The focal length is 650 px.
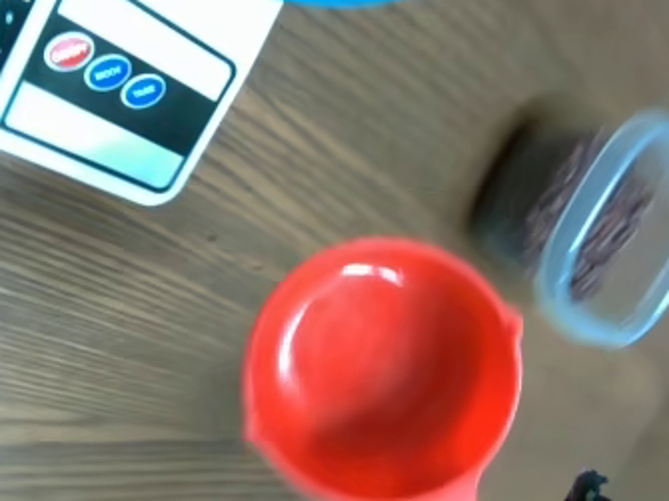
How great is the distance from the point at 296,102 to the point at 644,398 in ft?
2.056

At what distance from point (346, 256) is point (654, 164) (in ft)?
1.035

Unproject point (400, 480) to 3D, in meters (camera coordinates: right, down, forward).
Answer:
(0.016, 0.057, 0.160)

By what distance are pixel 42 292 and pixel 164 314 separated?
0.191 feet

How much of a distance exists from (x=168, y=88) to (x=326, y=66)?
0.089 meters

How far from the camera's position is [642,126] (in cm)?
34.7

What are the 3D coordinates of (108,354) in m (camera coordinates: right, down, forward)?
(-0.099, 0.045, 0.273)

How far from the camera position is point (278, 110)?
0.284 m

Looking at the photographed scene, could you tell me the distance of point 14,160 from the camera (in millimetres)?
217

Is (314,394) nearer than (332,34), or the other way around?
(314,394)

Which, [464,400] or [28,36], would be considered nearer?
[464,400]

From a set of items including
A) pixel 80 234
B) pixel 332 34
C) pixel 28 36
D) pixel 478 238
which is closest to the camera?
pixel 28 36

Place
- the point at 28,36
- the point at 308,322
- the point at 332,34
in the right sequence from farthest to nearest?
the point at 332,34, the point at 28,36, the point at 308,322

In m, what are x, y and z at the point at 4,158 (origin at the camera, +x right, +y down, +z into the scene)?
(-0.114, -0.032, 0.215)

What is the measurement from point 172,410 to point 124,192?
0.409 ft

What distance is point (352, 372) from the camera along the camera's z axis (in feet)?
0.543

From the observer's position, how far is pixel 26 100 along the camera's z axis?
0.197 metres

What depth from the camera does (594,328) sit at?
0.405 meters

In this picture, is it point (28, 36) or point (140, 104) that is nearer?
point (28, 36)

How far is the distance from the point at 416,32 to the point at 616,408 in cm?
53.6

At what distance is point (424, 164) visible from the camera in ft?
1.178

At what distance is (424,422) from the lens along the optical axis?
0.550 feet

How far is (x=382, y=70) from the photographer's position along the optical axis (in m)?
0.314
